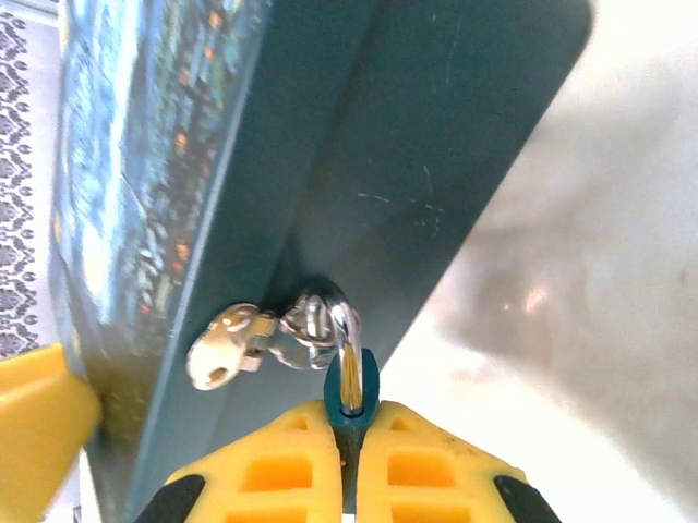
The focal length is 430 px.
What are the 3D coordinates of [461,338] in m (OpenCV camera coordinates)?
(0.031, 0.020, 0.118)

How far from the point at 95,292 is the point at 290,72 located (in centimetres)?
9.1

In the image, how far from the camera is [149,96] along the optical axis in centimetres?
8.0

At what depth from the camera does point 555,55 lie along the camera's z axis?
0.09 meters

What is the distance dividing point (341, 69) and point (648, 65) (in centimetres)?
6.4

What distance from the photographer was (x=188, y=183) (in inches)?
2.80

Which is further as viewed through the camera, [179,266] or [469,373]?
[469,373]

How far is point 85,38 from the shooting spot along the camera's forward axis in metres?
0.11

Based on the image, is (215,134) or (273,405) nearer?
(215,134)

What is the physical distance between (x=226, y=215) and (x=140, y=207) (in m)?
0.03

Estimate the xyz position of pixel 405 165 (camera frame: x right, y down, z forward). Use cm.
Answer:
(1.1, -2.0, 8.5)

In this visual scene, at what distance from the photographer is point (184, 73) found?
6.9 centimetres

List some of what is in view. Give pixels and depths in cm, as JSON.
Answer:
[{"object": "silvery lock", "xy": [314, 314], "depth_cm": 8.6}, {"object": "key", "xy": [350, 381], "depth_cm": 8.1}]

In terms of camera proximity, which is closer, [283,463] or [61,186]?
[283,463]

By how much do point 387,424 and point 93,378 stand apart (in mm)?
93

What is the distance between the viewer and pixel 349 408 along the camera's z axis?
81 mm

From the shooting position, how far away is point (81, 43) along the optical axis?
0.11m

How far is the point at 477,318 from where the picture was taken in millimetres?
114
